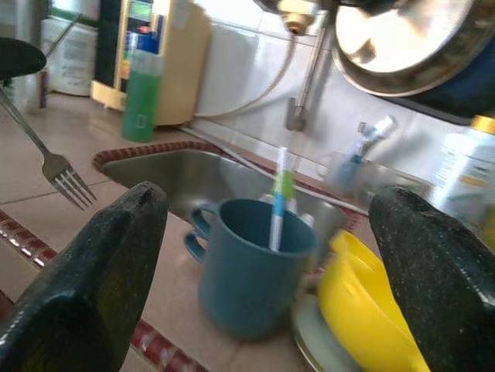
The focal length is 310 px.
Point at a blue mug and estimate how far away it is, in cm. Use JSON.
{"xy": [248, 282], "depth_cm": 22.3}
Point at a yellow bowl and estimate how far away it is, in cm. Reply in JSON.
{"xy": [361, 313], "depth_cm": 20.5}
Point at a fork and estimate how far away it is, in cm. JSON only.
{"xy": [57, 170], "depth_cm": 27.2}
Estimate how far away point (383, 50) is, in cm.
55.0
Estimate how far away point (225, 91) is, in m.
0.787
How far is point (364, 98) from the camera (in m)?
0.645
